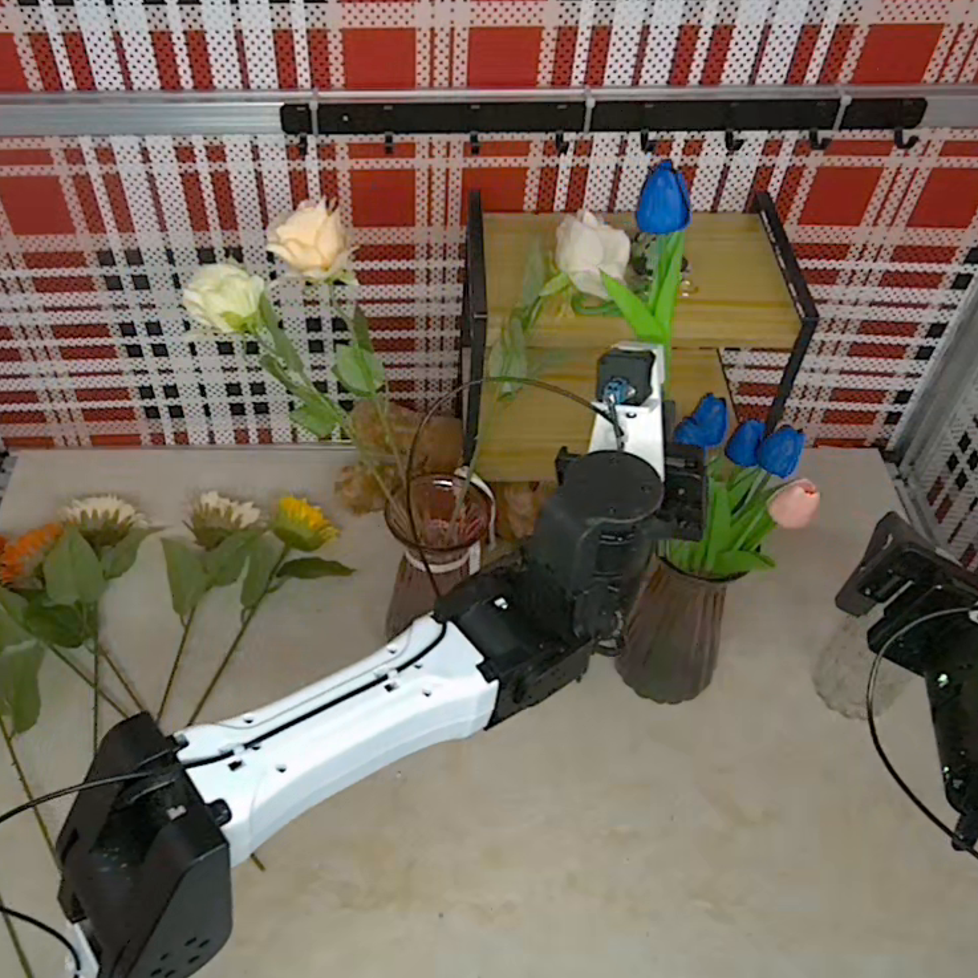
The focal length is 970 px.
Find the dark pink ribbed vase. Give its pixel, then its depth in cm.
(676, 664), 96.1 cm
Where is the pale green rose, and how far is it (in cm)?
(224, 295), 80.1 cm
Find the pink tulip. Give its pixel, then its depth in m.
(794, 506), 0.769 m
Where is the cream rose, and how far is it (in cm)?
(315, 238), 78.0 cm
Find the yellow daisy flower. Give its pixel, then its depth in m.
(297, 523), 1.102 m
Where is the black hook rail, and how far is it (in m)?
(818, 117), 0.906 m
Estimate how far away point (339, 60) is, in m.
0.896
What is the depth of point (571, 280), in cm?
81.8
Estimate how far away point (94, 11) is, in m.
0.863
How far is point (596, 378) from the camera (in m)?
0.613
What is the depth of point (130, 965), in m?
0.480
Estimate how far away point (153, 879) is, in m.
0.468
